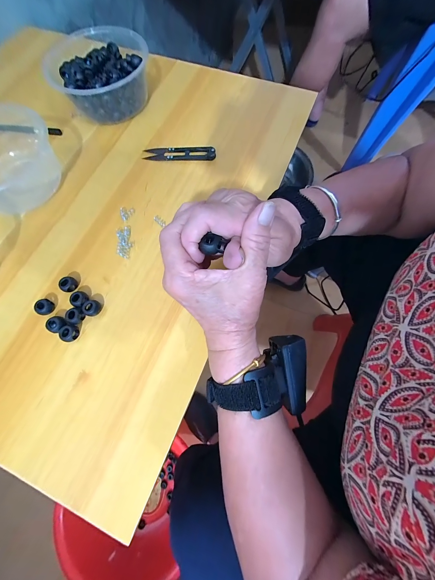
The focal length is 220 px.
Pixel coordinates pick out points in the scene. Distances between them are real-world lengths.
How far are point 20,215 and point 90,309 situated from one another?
16.9cm

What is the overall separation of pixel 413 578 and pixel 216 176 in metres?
0.358

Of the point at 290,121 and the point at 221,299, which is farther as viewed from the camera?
the point at 290,121

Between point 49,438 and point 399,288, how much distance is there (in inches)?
13.46

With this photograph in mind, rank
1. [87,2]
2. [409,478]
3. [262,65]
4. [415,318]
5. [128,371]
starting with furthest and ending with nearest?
[262,65] > [87,2] > [128,371] > [415,318] > [409,478]

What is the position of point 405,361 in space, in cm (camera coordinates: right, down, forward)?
(13.8, 5.2, 16.0)

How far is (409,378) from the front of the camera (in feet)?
0.499

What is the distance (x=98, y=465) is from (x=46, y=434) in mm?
58

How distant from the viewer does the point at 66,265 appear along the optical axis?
0.846ft

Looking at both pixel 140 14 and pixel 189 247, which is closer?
pixel 189 247

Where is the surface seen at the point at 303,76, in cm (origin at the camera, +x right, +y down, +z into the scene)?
(24.9, -61.7, 63.1)

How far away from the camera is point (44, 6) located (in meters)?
0.416

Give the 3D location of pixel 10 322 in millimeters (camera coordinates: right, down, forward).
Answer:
(-225, 35, 237)

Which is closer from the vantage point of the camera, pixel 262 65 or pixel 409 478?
pixel 409 478

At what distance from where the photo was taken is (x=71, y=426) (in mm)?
205

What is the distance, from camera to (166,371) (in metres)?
0.222

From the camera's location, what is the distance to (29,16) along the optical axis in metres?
0.422

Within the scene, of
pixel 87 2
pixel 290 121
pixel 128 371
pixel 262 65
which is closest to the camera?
pixel 128 371

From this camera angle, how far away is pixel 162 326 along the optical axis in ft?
0.768

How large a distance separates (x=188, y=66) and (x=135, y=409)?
493 mm

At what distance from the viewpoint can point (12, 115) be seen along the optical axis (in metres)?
0.311

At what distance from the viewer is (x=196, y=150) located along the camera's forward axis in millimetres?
304

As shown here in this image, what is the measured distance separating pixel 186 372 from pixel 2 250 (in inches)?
10.46
